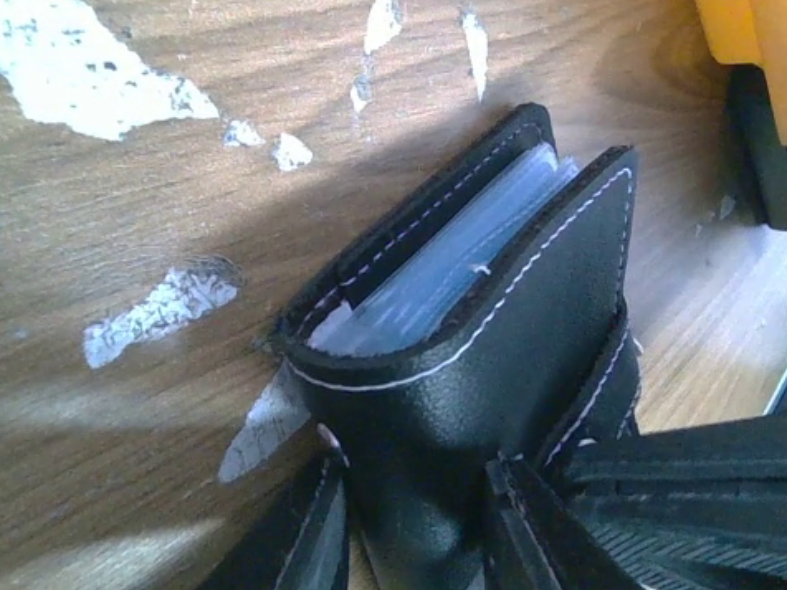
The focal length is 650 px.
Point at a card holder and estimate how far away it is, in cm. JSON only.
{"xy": [526, 372], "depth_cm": 9.5}
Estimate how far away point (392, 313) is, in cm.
8.9
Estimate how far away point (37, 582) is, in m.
0.067
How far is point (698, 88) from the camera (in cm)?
20.1
